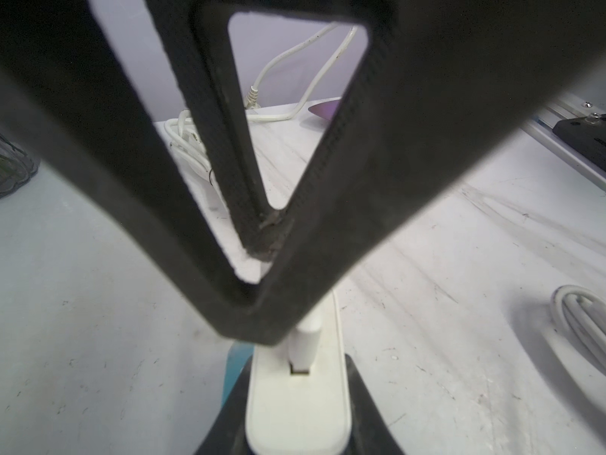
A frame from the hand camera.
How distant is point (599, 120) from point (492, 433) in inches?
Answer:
Approximately 13.3 inches.
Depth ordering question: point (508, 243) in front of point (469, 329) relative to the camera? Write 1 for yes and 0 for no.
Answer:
0
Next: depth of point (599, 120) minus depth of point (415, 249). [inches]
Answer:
Approximately 2.9 inches.
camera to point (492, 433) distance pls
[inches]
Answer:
Approximately 5.1 inches.
